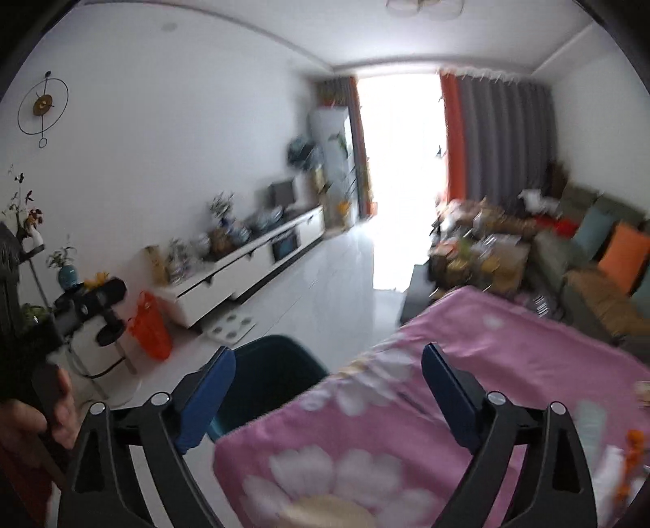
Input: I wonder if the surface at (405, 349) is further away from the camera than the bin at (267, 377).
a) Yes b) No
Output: b)
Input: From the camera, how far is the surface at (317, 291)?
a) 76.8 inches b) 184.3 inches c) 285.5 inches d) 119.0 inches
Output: a)
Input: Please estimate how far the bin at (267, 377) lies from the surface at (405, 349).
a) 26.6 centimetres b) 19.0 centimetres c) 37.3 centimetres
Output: a)
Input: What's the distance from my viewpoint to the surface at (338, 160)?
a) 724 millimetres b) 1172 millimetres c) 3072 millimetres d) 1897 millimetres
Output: c)
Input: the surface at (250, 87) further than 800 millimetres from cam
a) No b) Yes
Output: b)
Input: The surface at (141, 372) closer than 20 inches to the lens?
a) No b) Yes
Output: a)
